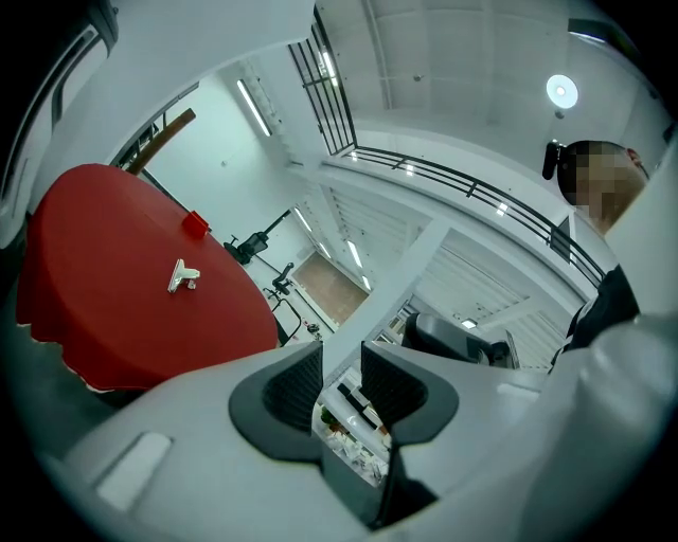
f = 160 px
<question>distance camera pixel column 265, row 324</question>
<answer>0.66 m.</answer>
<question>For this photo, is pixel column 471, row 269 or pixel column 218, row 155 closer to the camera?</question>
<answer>Pixel column 471, row 269, I think.</answer>
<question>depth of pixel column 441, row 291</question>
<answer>It's 3.12 m away.</answer>
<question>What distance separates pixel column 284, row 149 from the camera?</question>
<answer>Depth: 3.15 m.</answer>
